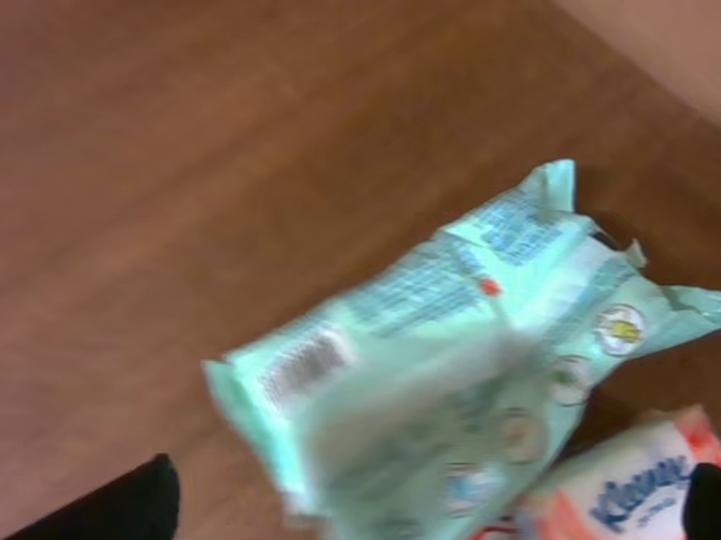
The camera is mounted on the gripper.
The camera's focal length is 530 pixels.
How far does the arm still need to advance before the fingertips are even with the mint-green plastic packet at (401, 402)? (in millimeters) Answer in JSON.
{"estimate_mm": 47}
